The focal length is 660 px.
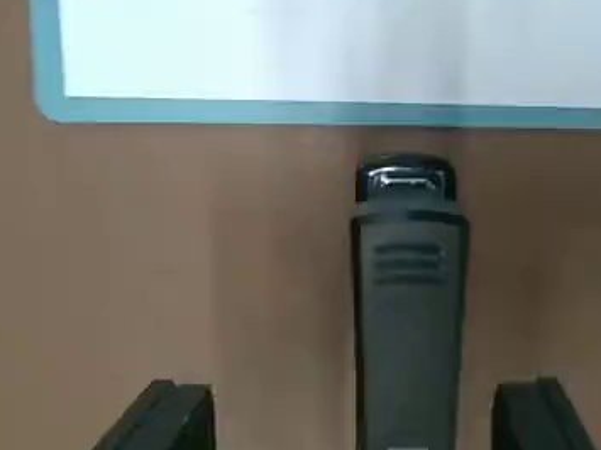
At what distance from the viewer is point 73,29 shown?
0.258 m

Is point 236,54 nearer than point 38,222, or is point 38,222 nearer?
point 236,54

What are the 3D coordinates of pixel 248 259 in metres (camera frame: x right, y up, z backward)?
(-0.020, -0.014, -0.269)

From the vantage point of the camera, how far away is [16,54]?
26.5 centimetres

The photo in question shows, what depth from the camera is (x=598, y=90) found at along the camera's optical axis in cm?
23.6

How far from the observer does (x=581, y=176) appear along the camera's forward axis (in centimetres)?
24.5

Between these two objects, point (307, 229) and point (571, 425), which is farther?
point (307, 229)

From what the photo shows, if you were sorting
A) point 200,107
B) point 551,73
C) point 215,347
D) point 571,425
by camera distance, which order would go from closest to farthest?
point 571,425 < point 551,73 < point 200,107 < point 215,347

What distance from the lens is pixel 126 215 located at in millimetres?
272

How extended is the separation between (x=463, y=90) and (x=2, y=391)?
0.225m

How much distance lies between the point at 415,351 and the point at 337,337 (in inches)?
2.99

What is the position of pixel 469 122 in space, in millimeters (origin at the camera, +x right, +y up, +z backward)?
(65, 40, -246)

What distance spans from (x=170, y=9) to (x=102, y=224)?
0.089 m

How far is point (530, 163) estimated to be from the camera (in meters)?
0.246

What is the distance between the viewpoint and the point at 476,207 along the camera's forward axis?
0.253 metres

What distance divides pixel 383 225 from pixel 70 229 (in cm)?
14.6

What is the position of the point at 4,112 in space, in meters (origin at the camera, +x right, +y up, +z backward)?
(-0.113, 0.044, -0.270)

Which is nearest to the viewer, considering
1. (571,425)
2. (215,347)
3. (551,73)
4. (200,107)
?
(571,425)

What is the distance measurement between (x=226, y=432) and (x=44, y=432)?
2.98 inches

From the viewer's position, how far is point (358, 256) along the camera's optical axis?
188mm

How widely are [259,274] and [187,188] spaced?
0.045m

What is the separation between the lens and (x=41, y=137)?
27.0cm

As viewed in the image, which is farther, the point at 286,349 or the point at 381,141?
the point at 286,349
